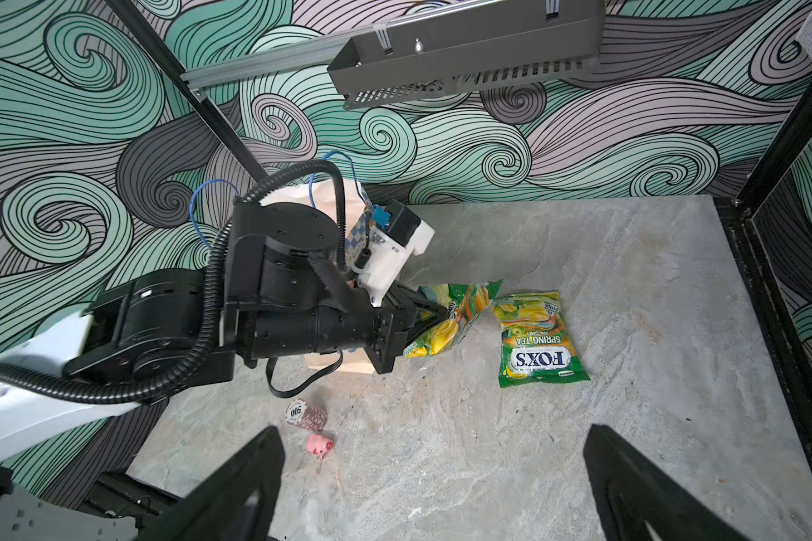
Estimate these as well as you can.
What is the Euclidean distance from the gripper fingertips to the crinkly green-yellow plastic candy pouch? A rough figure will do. 281 millimeters
